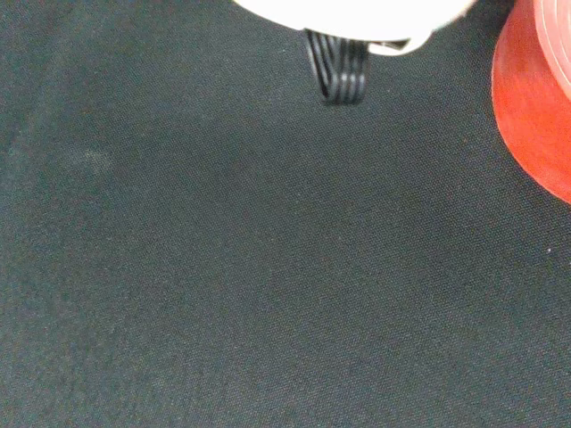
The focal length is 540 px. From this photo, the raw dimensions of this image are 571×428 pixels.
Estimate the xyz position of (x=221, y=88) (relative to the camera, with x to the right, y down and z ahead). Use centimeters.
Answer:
(-2.5, -4.7, 20.2)

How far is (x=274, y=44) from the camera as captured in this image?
20.2cm

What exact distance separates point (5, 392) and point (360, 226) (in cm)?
13.6

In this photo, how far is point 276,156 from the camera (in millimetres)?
195

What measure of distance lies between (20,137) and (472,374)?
0.594 ft

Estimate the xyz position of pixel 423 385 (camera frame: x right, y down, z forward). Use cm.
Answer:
(4.3, 5.5, 17.6)

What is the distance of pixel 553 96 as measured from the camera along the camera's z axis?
0.144 metres

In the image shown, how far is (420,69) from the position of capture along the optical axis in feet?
0.639

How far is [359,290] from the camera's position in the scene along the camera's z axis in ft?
0.603

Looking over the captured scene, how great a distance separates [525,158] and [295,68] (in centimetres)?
8.5

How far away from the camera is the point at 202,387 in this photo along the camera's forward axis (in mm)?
184

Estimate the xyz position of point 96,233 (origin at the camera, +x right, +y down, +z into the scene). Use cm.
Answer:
(-6.9, 0.7, 19.7)

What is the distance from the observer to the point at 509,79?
0.171 metres

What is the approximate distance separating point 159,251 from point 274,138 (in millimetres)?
57

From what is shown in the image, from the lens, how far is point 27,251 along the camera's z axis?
199 millimetres

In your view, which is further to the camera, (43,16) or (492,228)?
(43,16)

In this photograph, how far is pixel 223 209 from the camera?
0.194m

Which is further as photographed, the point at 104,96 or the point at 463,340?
the point at 104,96

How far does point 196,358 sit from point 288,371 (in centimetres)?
3.2
